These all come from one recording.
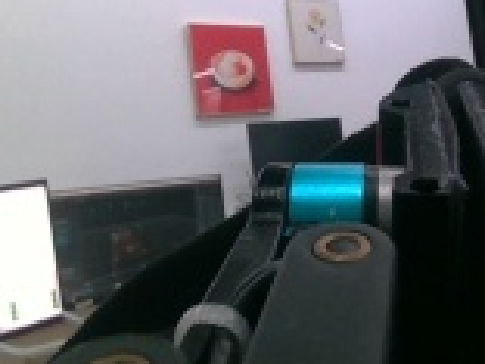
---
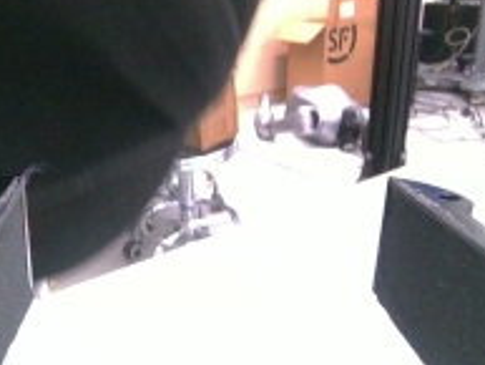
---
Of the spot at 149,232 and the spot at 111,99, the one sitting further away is the spot at 149,232.
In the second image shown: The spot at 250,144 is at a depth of 9 feet.
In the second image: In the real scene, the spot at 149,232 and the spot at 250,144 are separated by 4 feet, point to point.
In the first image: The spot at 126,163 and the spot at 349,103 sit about 5 feet from each other.
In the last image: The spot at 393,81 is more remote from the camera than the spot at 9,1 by 5 feet.
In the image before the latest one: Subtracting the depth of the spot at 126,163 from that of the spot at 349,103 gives 2 feet.
